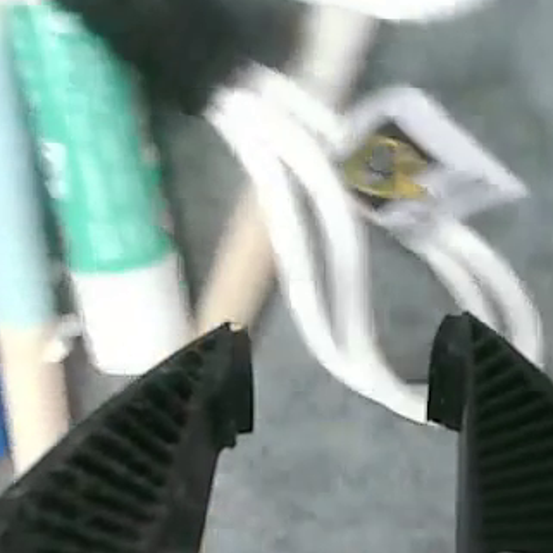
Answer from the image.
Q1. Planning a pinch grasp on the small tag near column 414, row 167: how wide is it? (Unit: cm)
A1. Looks like 2.9 cm.

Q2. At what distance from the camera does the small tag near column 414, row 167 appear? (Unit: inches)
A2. Approximately 5.4 in.

